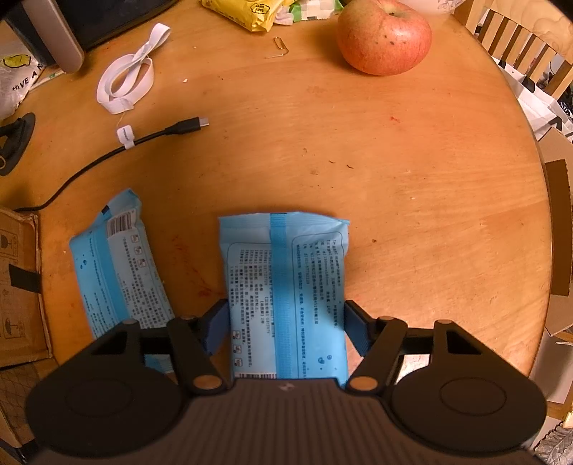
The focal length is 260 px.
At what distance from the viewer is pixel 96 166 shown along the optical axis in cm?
18.1

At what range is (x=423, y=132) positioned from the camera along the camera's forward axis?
0.602ft

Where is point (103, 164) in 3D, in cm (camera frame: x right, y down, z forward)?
(-15.4, -6.5, 18.1)

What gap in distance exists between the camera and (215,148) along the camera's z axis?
0.595 ft

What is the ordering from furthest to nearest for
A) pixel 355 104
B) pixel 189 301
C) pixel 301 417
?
pixel 355 104 > pixel 189 301 > pixel 301 417

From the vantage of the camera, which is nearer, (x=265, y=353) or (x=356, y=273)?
(x=265, y=353)

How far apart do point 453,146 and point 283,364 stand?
21.2 centimetres

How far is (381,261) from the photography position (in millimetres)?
168

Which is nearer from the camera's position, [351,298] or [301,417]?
[301,417]

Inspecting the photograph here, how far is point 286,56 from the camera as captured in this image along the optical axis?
196 millimetres

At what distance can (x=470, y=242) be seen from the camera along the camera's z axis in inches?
6.67

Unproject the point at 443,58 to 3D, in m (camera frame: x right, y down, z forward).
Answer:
(0.175, -0.200, 0.200)

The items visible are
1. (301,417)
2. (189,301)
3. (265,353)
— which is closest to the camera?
(301,417)

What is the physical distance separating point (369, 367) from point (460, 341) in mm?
34

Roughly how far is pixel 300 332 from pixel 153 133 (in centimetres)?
17.7

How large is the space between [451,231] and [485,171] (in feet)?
0.250

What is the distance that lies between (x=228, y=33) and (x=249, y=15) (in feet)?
0.117

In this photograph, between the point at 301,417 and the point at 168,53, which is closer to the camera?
the point at 301,417

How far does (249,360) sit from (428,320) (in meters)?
0.124

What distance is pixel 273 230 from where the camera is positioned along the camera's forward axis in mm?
144

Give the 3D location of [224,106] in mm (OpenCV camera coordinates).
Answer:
(-47, -106, 187)

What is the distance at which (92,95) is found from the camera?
19.6 centimetres

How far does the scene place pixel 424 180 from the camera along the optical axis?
17.7 centimetres
